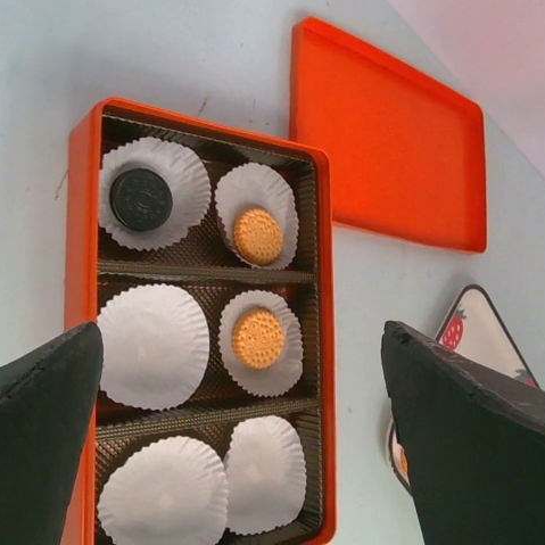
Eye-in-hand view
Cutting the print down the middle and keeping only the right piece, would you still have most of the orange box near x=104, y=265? no
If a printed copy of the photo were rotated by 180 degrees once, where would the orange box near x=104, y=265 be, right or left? right
